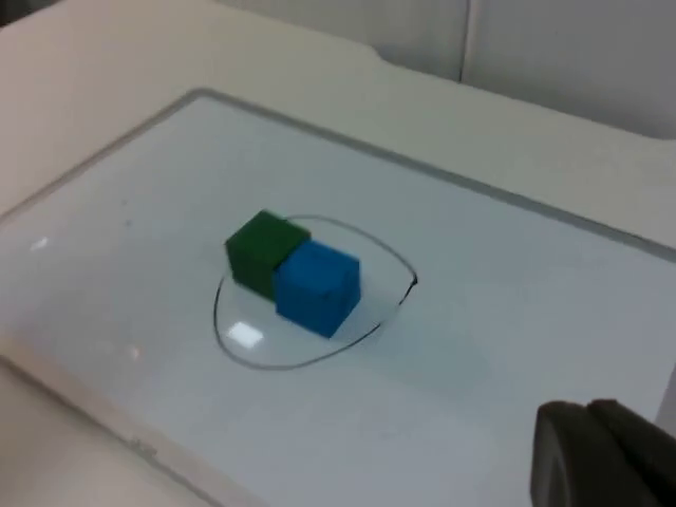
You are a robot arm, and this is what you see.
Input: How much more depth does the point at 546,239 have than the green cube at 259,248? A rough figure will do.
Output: Approximately 0.08 m
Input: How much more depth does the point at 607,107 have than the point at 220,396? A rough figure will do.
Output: Approximately 0.29 m
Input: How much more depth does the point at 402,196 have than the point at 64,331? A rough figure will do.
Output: Approximately 0.12 m
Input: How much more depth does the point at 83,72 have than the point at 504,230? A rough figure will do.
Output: Approximately 0.21 m
